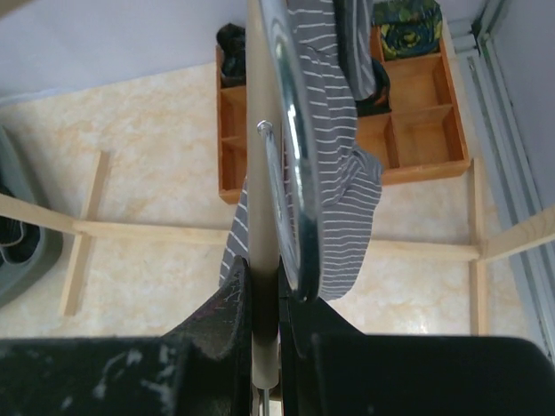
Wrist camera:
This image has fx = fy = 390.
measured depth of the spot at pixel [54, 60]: 66.0 centimetres
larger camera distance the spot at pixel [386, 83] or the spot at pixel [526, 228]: The spot at pixel [386, 83]
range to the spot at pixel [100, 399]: 3.0 centimetres
